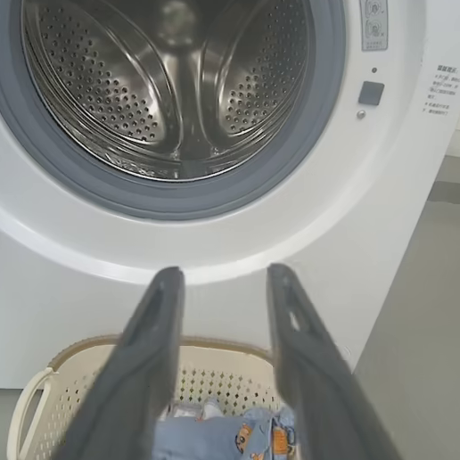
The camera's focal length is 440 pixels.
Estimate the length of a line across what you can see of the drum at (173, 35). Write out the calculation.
True size: about 25.1 cm
Edges: (23, 35), (308, 35)
Size in the image = 308 - 23 = 285 px
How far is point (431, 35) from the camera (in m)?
0.387
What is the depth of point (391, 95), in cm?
42.7
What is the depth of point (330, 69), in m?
0.410
